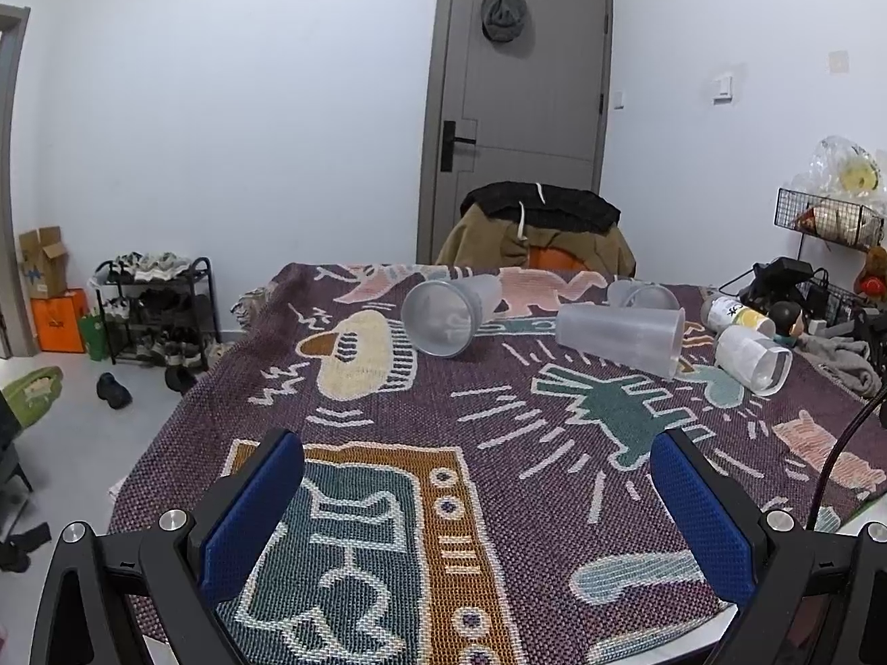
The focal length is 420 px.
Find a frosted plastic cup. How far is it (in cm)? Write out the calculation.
Pixel: (442, 313)
Opposite edges: (448, 279), (457, 354)
Size in the image = √((457 - 448)² + (354 - 279)²) = 76 px
Real size ≈ 8.2 cm
Distance from the camera = focal length × real size / size in the image = 420 × 8.2 / 76 = 45.3 cm
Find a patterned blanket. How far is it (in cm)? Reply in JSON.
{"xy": [476, 524], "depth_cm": 24.5}
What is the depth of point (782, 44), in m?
0.774
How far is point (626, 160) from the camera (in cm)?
172.6
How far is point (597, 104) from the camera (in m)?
1.838
